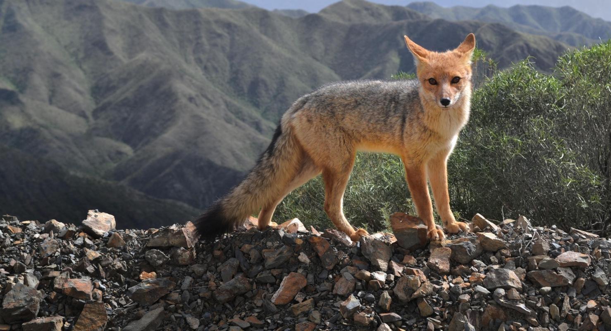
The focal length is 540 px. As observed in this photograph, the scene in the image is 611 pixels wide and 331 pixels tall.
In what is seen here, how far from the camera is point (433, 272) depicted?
5770 mm

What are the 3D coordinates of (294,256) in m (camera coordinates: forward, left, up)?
(6.29, 0.13, -1.06)

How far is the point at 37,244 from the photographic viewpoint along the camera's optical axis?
6.70 meters

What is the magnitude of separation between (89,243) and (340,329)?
3.42 m

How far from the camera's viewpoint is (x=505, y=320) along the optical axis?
5207 millimetres

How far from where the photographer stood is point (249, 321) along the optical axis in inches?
222

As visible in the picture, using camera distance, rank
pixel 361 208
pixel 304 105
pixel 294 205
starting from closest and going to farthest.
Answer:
pixel 304 105 → pixel 361 208 → pixel 294 205

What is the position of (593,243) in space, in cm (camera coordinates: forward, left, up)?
(601, -323, -87)

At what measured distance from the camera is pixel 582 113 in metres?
9.06

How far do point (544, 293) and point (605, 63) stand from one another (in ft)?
19.9

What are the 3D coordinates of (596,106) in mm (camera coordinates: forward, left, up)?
(9102, -4947, 994)

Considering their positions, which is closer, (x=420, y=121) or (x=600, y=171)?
(x=420, y=121)

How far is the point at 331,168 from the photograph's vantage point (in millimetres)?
6602

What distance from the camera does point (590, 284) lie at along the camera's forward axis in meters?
5.50

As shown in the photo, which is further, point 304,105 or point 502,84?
point 502,84

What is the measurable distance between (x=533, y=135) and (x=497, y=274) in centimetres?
392

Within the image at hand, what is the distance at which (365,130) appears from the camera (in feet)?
22.1

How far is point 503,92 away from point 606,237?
302cm

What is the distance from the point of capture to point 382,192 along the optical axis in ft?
36.0

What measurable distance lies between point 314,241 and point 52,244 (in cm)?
322

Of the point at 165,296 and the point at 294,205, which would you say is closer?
the point at 165,296

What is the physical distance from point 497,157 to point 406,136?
321cm

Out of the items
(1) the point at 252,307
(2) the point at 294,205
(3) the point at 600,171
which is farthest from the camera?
(2) the point at 294,205
